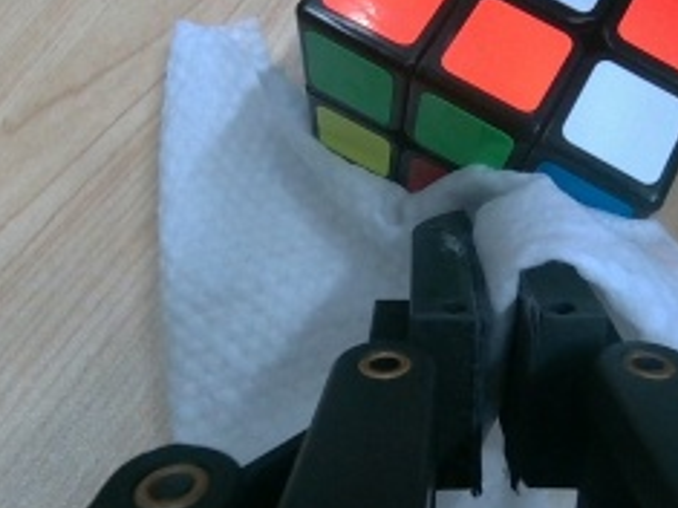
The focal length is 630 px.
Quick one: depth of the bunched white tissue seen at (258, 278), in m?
Maybe 0.12 m.
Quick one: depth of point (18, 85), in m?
Maybe 0.15 m.
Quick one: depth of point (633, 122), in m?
Maybe 0.08 m.
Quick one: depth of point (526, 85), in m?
Maybe 0.08 m.
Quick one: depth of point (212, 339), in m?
Maybe 0.12 m.
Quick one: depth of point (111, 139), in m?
Maybe 0.14 m.
